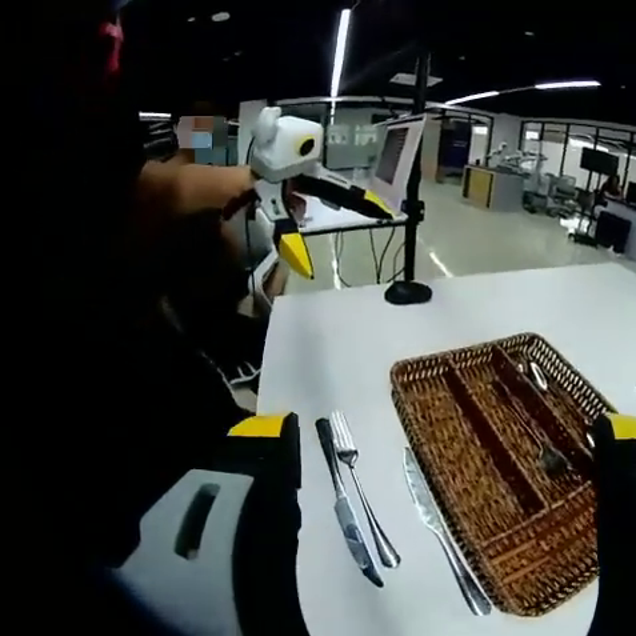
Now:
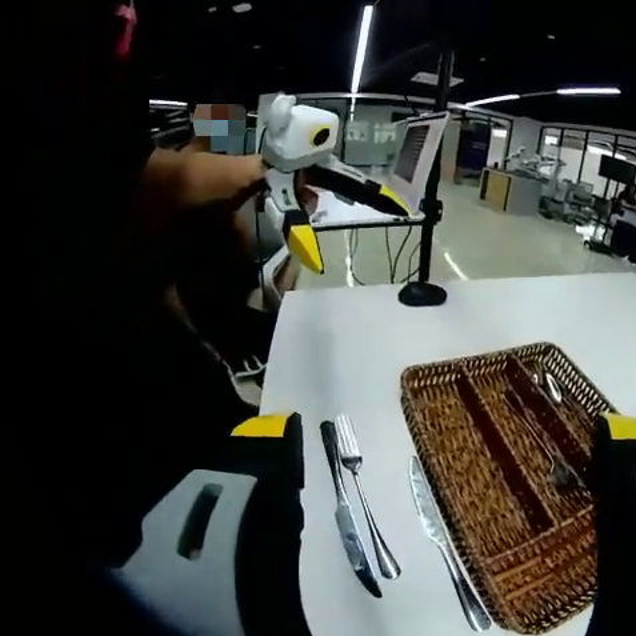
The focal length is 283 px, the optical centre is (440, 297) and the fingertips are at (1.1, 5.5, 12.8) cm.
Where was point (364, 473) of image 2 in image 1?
[360, 466]
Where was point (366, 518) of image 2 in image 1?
[363, 508]
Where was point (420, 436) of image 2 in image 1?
[411, 427]
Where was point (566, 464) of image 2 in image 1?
[554, 449]
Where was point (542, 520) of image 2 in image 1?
[533, 503]
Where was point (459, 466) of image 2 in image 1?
[450, 454]
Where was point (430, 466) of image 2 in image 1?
[421, 454]
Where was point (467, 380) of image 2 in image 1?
[454, 372]
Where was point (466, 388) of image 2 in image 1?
[453, 380]
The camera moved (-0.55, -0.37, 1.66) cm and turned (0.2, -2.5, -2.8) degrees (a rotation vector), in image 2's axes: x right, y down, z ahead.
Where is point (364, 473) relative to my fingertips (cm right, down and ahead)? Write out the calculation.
Same point in image 1: (360, 466)
Lens distortion: too large to triangulate
Depth: about 26.2 cm
Right of the camera: about -8.5 cm
Down from the camera: about 19.6 cm
Offset = (right, down, depth) - fingertips = (-8.5, 19.6, 26.2) - (1.1, 5.5, 12.8) = (-9.6, 14.1, 13.4) cm
Between the fingers? no
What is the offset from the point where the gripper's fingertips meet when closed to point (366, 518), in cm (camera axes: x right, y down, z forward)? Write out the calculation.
Same point in image 1: (363, 508)
Lens distortion: too large to triangulate
Depth: about 21.3 cm
Right of the camera: about -7.6 cm
Down from the camera: about 22.3 cm
Offset = (right, down, depth) - fingertips = (-7.6, 22.3, 21.3) - (1.1, 5.5, 12.8) = (-8.7, 16.8, 8.5) cm
Between the fingers? no
